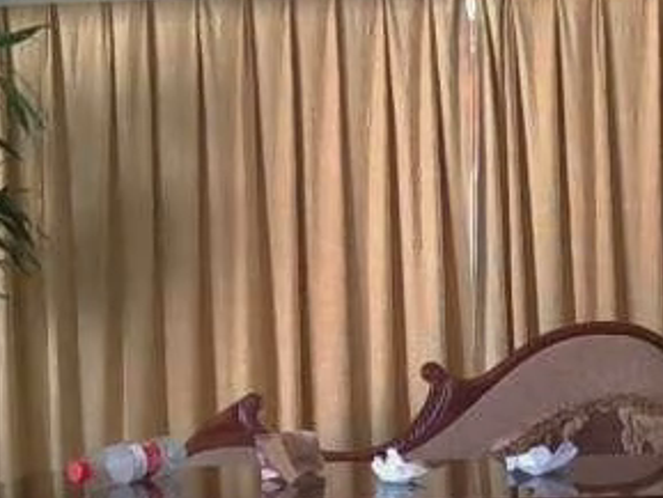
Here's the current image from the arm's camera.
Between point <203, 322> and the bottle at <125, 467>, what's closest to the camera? the bottle at <125, 467>
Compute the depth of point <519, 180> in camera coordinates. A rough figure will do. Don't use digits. three hundred thirty-four centimetres
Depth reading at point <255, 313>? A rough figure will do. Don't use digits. three hundred thirty-nine centimetres
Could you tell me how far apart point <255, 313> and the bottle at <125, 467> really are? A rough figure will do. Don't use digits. two hundred centimetres
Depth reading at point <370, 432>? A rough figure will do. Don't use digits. three hundred twenty-three centimetres
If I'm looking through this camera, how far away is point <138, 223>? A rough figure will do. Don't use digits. three hundred forty-nine centimetres
